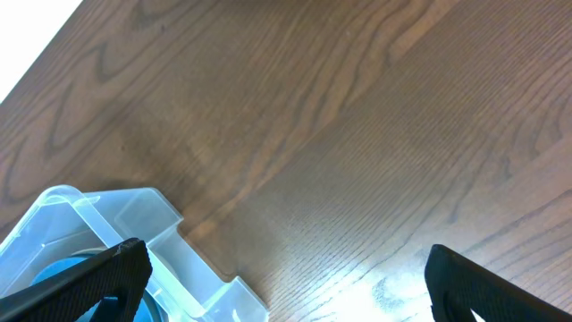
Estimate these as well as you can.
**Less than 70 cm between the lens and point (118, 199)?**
Yes

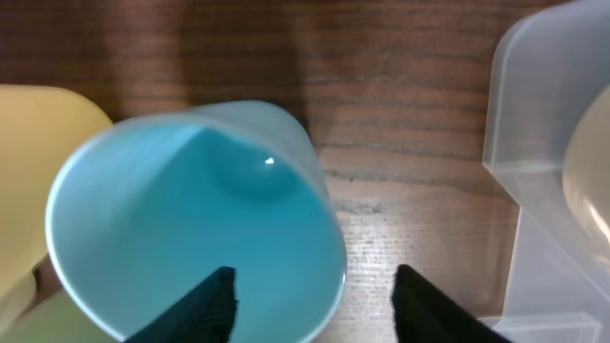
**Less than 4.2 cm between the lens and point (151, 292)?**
No

